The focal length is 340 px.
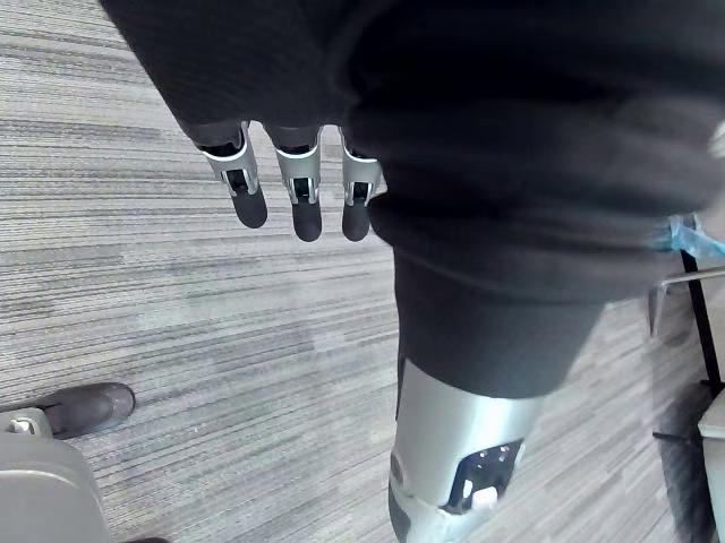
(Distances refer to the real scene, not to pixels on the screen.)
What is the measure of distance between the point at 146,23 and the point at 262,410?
23.51 inches

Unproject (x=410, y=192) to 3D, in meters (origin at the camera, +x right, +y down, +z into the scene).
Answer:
(0.007, -0.016, 0.063)

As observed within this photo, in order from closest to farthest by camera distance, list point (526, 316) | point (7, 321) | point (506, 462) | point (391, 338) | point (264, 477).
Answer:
point (526, 316) → point (506, 462) → point (7, 321) → point (264, 477) → point (391, 338)

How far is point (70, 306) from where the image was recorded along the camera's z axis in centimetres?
46.1

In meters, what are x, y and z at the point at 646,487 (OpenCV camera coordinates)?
(1.013, 0.766, 1.253)

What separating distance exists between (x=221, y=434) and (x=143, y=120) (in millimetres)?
505

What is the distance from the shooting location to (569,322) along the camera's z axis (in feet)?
0.21

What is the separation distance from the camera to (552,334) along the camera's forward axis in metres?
0.07

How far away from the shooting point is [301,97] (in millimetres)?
69

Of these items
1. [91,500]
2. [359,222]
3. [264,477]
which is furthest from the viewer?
[264,477]

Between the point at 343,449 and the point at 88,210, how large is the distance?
1.851 ft

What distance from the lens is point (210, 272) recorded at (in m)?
0.56

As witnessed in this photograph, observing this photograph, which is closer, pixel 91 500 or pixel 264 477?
pixel 91 500

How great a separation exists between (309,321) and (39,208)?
0.41 m

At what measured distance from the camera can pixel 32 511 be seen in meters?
0.20

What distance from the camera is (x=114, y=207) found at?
1.644 ft

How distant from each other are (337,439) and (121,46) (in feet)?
2.44

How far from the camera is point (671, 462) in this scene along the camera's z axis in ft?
4.60

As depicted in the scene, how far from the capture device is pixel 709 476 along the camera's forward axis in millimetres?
1197

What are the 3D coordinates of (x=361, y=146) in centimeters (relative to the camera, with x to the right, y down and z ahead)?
(-0.2, -2.6, 6.6)

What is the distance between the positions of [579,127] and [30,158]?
654 millimetres

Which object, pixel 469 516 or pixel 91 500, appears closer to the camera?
pixel 469 516
